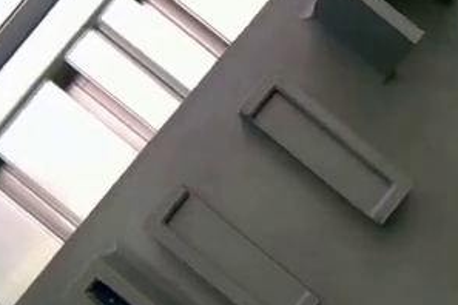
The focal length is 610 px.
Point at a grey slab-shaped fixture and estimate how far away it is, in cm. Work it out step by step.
Location: (279, 110)
Opposite edges: (256, 91), (398, 203)
Size in pixels = sqrt((398 - 256)^2 + (203 - 91)^2) = 181 px
Actual size: about 5.7 cm
Depth = focal length * actual size / size in pixels = 610 * 5.7 / 181 = 19.2 cm
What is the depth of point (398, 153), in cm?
20.4
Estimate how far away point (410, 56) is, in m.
0.21
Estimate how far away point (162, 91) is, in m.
0.21
